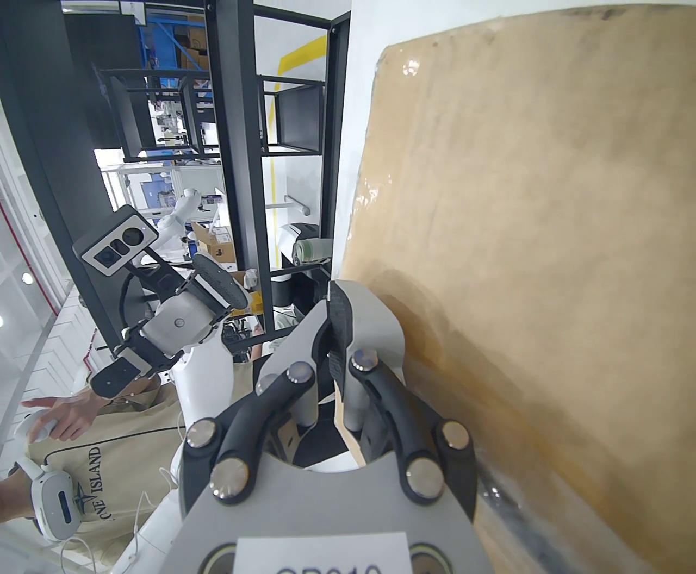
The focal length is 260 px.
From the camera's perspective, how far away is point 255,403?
73mm

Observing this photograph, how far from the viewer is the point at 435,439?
0.066 meters

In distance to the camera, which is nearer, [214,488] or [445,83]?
[214,488]

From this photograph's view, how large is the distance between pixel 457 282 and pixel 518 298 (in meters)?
0.018

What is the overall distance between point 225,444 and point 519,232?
0.087 m

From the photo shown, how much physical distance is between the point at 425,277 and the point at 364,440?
2.33 inches

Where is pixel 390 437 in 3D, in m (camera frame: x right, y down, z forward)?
(0.012, 0.040, 0.068)

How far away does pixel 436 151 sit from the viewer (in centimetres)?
8.0

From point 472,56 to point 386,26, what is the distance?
0.325m

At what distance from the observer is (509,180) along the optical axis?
0.207 ft

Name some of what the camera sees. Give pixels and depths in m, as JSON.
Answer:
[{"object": "box", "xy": [516, 218], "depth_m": 0.063}]

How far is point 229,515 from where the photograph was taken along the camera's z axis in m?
0.049

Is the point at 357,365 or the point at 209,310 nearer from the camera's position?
the point at 357,365

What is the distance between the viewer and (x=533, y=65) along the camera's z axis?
0.054 metres

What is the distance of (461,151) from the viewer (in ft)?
0.237

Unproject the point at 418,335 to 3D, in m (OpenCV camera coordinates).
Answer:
(0.028, 0.020, 0.101)

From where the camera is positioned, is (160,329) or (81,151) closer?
(160,329)

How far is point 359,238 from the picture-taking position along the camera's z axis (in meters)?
0.124
